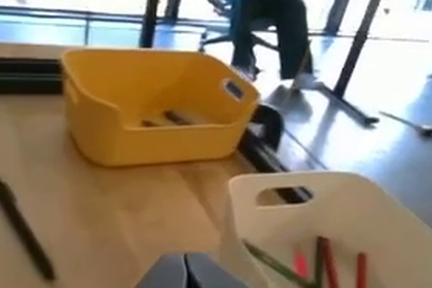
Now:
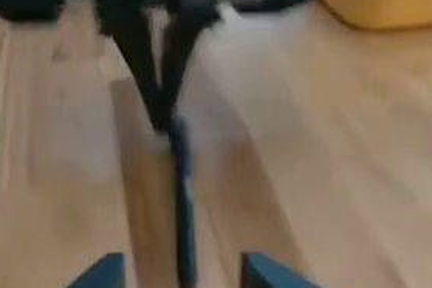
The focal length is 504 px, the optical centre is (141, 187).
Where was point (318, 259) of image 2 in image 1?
out of view
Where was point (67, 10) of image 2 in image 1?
out of view
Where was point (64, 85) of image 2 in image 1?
out of view
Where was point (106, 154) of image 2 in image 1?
out of view
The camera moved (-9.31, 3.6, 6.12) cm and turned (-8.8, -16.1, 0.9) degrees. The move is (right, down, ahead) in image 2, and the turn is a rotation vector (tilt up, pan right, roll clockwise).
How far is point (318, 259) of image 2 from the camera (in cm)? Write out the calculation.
Same point in image 1: out of view, so can't triangulate
Estimated depth ≈ 25.4 cm
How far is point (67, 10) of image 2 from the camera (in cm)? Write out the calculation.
Same point in image 1: out of view, so can't triangulate
Estimated depth ≈ 47.5 cm
